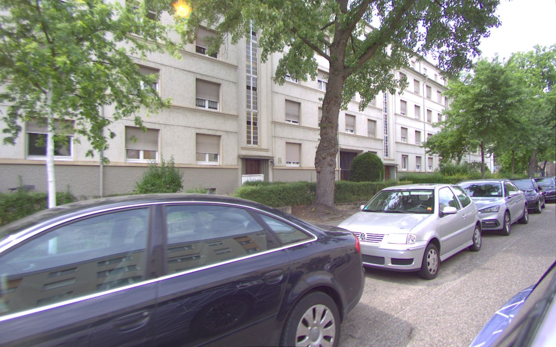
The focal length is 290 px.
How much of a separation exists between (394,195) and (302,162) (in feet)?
48.8

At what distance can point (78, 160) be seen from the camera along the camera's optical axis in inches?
486

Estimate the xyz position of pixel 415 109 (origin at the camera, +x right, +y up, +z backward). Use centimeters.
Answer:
(1672, 692, -3394)

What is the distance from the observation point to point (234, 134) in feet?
57.6

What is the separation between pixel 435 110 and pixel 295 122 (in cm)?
2599

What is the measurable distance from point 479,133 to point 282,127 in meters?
14.3

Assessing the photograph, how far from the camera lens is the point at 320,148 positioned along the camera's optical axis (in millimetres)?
10664

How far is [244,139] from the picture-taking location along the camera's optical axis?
18.3 meters

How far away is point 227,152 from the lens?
56.4 feet

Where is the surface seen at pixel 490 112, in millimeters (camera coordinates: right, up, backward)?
(15023, 3874, -19995)

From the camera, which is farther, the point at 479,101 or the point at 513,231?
the point at 479,101

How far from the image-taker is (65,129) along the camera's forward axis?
6.66 m

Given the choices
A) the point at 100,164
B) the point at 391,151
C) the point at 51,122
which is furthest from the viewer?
the point at 391,151

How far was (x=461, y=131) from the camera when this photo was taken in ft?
74.3

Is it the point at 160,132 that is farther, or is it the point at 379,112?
the point at 379,112

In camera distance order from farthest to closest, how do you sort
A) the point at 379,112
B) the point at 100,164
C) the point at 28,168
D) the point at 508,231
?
the point at 379,112, the point at 100,164, the point at 28,168, the point at 508,231

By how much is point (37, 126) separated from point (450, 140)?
26272 millimetres

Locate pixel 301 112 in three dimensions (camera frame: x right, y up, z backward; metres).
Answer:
(1.99, 4.16, -21.47)

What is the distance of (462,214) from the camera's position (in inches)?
203

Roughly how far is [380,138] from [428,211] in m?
25.4

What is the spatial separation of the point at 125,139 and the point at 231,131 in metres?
5.85

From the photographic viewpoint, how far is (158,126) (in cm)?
1463
